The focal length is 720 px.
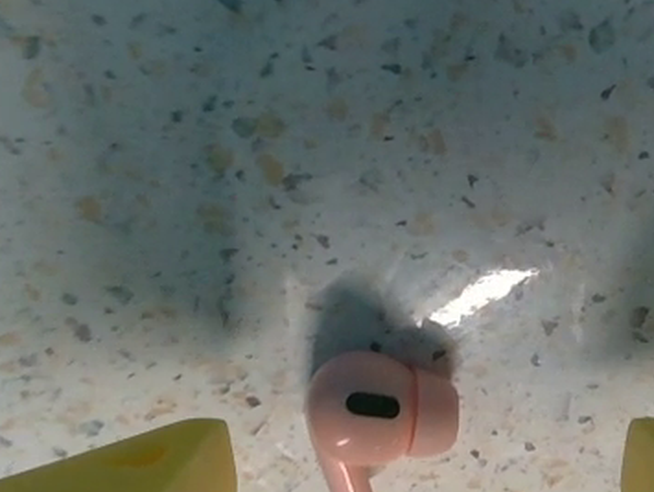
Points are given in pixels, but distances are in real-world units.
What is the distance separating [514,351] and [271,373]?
36 mm

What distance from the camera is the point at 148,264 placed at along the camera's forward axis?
105 millimetres

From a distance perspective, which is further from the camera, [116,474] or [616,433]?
[616,433]

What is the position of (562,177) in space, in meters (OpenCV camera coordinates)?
(0.030, -0.009, 0.089)

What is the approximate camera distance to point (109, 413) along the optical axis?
11.9 cm

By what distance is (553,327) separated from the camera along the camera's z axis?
100 mm

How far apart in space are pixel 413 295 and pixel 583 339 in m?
0.025

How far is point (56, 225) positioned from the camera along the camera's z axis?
104 millimetres

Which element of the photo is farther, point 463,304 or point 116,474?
point 463,304

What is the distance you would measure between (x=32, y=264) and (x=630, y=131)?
8.4 cm

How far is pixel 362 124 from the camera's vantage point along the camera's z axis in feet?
0.295

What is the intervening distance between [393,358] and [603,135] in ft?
0.138

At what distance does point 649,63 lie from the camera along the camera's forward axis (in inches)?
3.17

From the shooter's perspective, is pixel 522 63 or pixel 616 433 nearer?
pixel 522 63

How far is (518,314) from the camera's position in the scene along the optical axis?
3.91 inches

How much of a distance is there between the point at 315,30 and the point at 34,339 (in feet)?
0.212

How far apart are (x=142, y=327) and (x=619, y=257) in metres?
0.069

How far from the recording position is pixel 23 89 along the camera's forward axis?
3.74 inches

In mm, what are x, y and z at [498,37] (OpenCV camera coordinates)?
(20, -25, 82)

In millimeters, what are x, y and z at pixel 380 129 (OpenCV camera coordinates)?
(7, -15, 90)

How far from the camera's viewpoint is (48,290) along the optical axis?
0.110m
